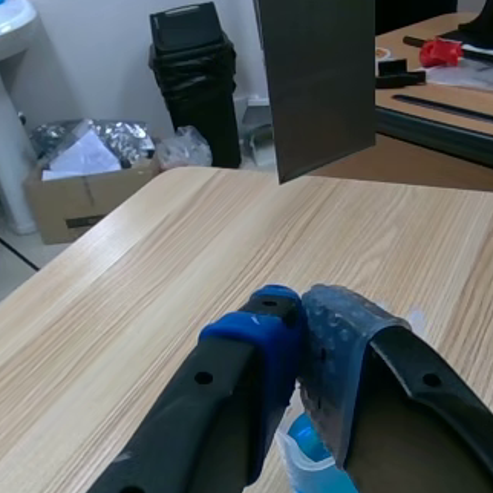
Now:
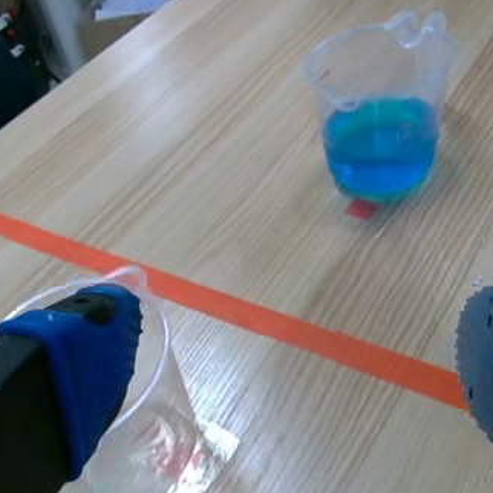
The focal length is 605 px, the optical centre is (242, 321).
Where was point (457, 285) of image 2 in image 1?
out of view
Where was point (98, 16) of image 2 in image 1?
[46, 176]
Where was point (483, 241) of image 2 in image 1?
out of view
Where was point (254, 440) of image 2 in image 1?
out of view
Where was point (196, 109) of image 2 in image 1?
[131, 373]
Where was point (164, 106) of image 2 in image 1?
[94, 366]
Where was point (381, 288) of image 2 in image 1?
out of view
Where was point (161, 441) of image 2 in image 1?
out of view
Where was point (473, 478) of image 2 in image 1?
out of view
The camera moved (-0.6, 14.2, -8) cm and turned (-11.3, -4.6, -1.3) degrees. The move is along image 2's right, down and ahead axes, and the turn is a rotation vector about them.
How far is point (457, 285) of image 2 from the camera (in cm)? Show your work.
Match in image 1: out of view, so can't triangulate
Estimated depth ≈ 35.7 cm
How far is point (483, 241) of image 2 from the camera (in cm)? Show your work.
Match in image 1: out of view, so can't triangulate
Estimated depth ≈ 37.7 cm
